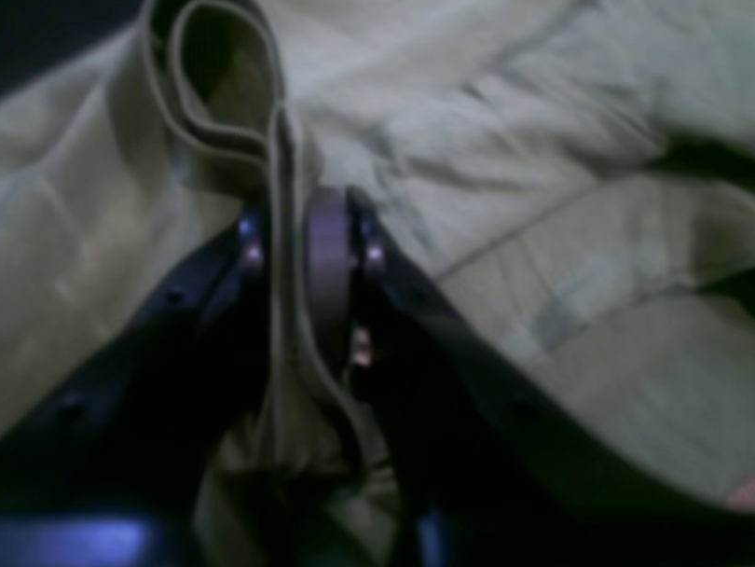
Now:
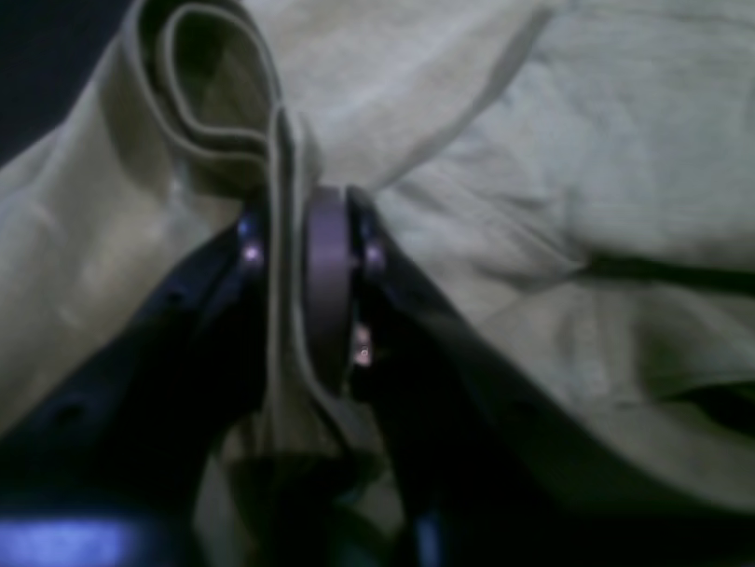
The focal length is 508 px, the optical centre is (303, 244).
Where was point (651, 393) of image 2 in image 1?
[701, 279]
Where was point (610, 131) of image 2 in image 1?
[690, 43]
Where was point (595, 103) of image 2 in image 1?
[677, 18]
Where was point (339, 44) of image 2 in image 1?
out of view
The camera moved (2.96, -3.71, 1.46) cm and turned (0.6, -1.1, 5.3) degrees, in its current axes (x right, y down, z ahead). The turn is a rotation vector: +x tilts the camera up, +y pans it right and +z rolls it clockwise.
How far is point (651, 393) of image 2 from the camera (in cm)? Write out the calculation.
Match in image 1: (701, 279)
Lens distortion: small
Without the rotation = (701, 279) rotated by (-0.6, 1.1, -5.3) degrees = (719, 247)
Parallax in y = 247 - 393 = -146 px
Pixels from centre = 247 - 244 = 3 px
Depth = (focal length * move down - pixels from centre * move ahead) / parallax = (508 * (-3.71) - 3 * 1.46) / (-146) = (-1884.68 - 4.38) / (-146) = -1889.06 / (-146) = 12.9 cm
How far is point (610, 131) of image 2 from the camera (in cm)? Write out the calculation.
Match in image 1: (690, 43)
Lens distortion: small
Without the rotation = (690, 43) rotated by (-0.6, 1.1, -5.3) degrees = (684, 11)
Parallax in y = 11 - 131 = -120 px
Pixels from centre = 11 - 244 = -233 px
Depth = (focal length * move down - pixels from centre * move ahead) / parallax = (508 * (-3.71) - (-233) * 1.46) / (-120) = (-1884.68 - (-340.18)) / (-120) = -1544.5 / (-120) = 12.9 cm
